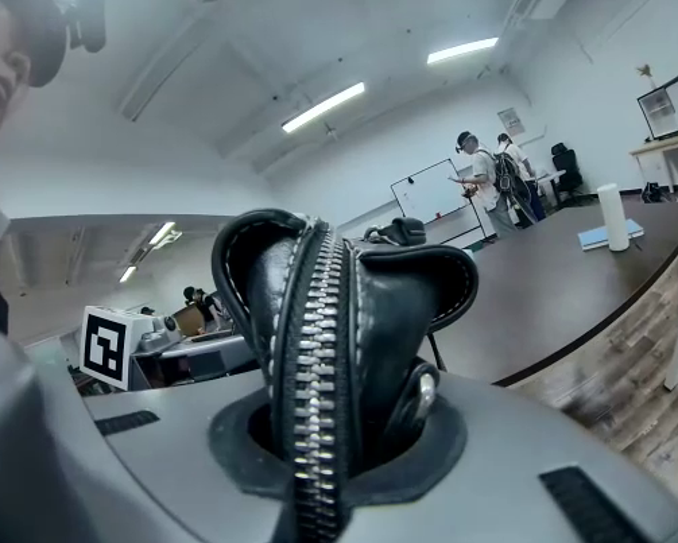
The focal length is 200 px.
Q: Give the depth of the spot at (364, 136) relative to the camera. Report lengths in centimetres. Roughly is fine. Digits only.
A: 346
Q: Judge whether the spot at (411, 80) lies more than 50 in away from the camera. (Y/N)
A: Y.
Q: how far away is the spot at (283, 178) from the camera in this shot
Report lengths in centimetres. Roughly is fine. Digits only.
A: 402
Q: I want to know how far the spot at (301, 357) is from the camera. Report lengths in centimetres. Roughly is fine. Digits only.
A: 7
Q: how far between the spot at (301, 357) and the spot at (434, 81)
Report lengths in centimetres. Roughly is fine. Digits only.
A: 460
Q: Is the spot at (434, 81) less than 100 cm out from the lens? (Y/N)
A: N.
